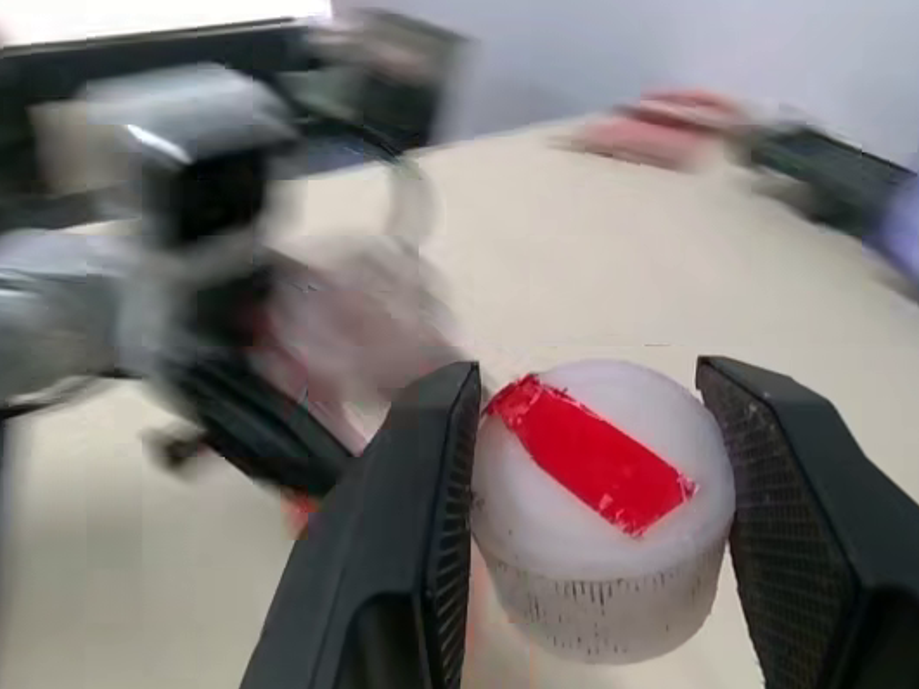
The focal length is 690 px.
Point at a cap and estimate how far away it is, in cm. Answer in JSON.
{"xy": [599, 509], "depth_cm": 7.9}
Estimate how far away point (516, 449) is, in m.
0.087
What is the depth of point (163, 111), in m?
0.190
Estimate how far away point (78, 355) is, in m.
0.268
